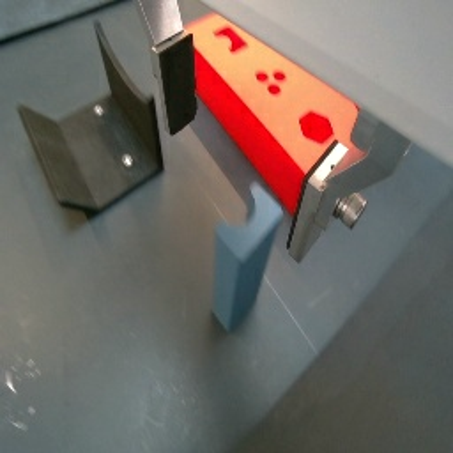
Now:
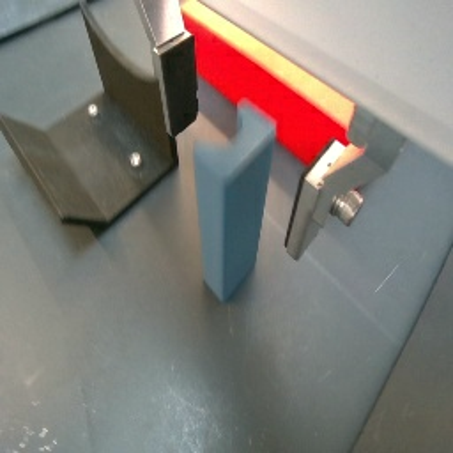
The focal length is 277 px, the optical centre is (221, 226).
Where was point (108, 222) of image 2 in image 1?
[99, 209]
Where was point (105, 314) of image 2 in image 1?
[87, 283]
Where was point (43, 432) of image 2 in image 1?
[29, 362]
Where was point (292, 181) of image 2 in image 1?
hidden
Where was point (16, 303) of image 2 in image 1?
[19, 262]
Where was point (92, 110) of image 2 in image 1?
[98, 110]
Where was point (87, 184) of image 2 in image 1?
[86, 175]
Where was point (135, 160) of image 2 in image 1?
[126, 160]
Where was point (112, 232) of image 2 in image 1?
[101, 218]
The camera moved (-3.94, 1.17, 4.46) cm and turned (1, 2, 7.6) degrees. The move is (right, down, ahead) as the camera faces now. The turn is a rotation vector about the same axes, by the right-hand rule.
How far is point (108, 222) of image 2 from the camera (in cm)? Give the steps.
Match in image 1: (99, 209)
Lens distortion: small
With the camera's turn undone = (99, 209) rotated by (-1, -2, -7.6) degrees = (86, 231)
Shift in x = 86 - 108 = -22 px
Pixels from centre = 86 - 221 = -135 px
Depth = (focal length * move right - pixels from centre * move ahead) / shift = (277 * (-3.94) - (-135) * 4.46) / (-22) = (-1091.38 - (-602.1)) / (-22) = -489.28 / (-22) = 22.2 cm
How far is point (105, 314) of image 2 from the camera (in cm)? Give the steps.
Match in image 1: (87, 283)
Lens distortion: small, but non-square pixels can throw off triangulation
Depth by eye: about 19.9 cm
